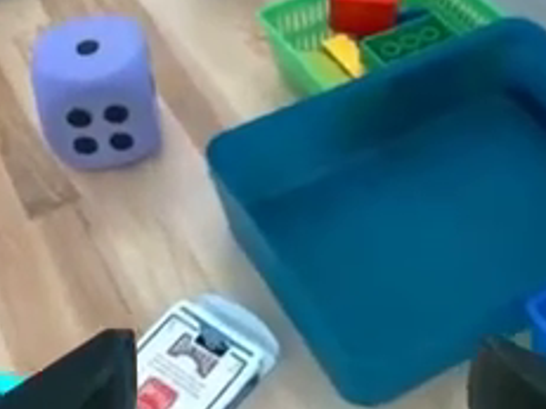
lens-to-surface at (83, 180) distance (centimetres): 55
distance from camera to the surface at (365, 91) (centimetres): 52
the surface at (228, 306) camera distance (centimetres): 46
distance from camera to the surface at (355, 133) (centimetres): 54
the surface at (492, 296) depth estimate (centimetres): 47
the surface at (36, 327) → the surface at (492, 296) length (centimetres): 28
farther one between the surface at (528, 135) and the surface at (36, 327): surface at (528, 135)
